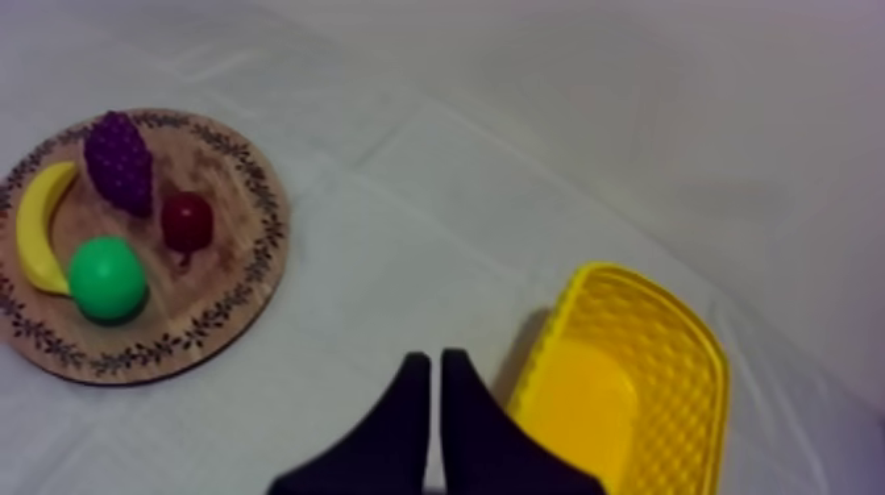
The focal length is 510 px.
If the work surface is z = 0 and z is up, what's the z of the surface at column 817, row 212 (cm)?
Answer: Its height is 17.0 cm.
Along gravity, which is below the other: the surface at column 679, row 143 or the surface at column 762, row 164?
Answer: The surface at column 679, row 143 is lower.
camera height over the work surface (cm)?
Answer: The camera is at 37.6 cm.
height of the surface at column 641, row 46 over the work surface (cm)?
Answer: Its height is 19.2 cm.
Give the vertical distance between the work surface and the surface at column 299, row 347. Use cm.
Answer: It's 0.0 cm up.
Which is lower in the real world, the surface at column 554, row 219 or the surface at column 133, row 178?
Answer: The surface at column 554, row 219 is lower.
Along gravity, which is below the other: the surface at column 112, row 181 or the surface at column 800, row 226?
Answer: It's the surface at column 112, row 181.
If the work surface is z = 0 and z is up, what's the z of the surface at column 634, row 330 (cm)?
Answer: It's 4.8 cm up.
